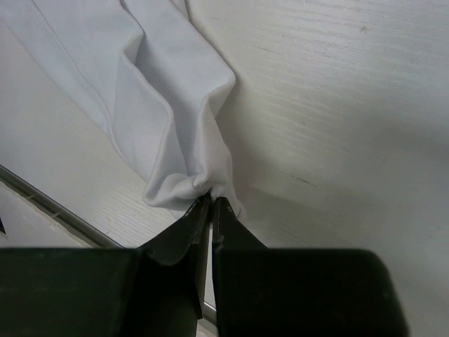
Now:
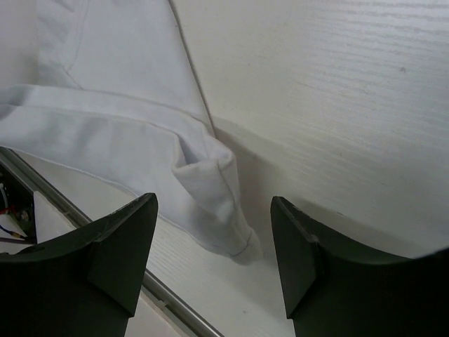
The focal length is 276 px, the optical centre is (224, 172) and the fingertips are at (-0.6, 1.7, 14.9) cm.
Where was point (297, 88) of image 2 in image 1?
[255, 53]
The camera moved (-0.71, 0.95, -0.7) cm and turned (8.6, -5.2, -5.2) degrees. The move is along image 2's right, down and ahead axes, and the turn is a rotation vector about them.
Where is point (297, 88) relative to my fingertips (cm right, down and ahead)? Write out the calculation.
Match in image 1: (255, 53)
Lens distortion: small
Without the rotation = (255, 53) rotated by (-8.6, 5.2, 5.2) degrees = (287, 102)
Shift in y = 102 - 88 = 14 px
Pixels from centre = 102 - 172 = -70 px
Depth = (focal length * move down - pixels from centre * move ahead) / shift = (276 * 0.95 - (-70) * (-0.7)) / 14 = (262.2 - 49) / 14 = 213.2 / 14 = 15.2 cm
Right of the camera = (x - centre x) * depth / focal length = (297 - 224) * 15.2 / 276 = 4.0 cm
Down from the camera = (y - centre y) * depth / focal length = (88 - 172) * 15.2 / 276 = -4.6 cm
Offset = (right, down, depth) - fingertips = (4.0, -4.6, 15.2) - (-0.6, 1.7, 14.9) = (4.6, -6.3, 0.3) cm
Between the fingers? no
